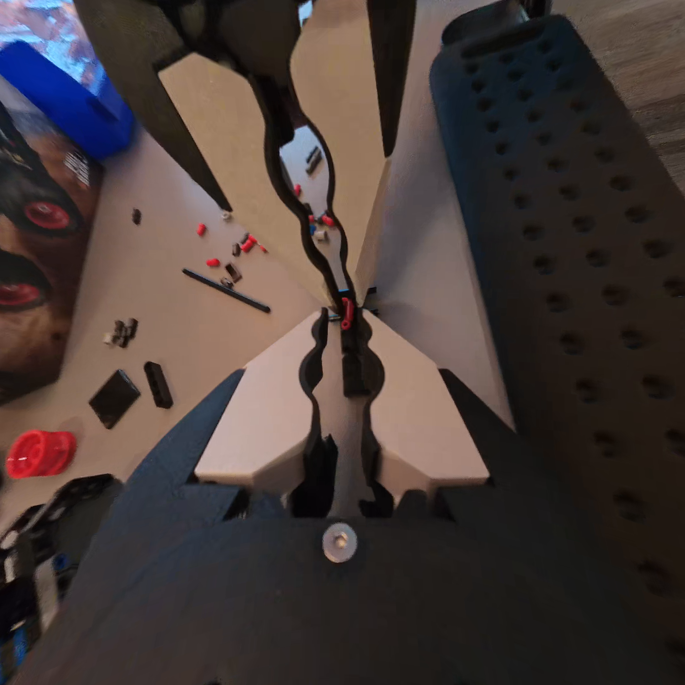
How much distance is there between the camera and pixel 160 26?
0.261 feet

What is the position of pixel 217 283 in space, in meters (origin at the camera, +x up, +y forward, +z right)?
(0.046, 0.225, -0.098)

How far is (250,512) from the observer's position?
0.187 ft

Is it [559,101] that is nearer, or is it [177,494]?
[177,494]

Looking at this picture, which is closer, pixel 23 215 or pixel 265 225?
pixel 265 225

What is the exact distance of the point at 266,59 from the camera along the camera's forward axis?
98mm

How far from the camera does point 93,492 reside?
0.150 m

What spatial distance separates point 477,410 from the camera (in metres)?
0.079

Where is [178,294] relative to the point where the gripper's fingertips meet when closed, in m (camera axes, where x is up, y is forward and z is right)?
(0.024, 0.086, -0.135)

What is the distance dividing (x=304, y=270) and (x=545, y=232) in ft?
0.436

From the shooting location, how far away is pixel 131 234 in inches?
11.08

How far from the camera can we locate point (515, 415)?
0.142 meters

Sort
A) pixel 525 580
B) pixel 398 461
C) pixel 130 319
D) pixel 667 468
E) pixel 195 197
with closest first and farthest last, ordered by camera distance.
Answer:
pixel 525 580 → pixel 398 461 → pixel 667 468 → pixel 130 319 → pixel 195 197

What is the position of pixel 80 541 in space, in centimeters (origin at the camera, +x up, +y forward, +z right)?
(-9.3, 13.4, -12.3)

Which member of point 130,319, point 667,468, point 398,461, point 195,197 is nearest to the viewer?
point 398,461

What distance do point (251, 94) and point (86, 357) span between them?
0.254m

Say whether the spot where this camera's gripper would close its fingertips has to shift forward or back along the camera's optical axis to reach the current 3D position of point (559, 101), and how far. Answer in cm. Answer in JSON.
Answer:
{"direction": "forward", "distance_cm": 3.0}

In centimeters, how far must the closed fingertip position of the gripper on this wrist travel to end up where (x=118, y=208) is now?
30.7

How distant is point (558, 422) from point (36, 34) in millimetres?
596

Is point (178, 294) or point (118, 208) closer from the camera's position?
point (178, 294)

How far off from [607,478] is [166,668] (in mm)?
149

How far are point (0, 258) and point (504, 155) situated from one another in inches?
14.49

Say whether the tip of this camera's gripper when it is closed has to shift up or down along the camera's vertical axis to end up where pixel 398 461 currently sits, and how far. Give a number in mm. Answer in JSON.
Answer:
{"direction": "down", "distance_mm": 43}

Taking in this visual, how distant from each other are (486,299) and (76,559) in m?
0.240

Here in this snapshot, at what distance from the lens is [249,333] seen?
20.6cm

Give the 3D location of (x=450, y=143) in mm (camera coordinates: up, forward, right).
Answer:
(142, 205, 77)

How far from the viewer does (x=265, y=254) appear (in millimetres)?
228
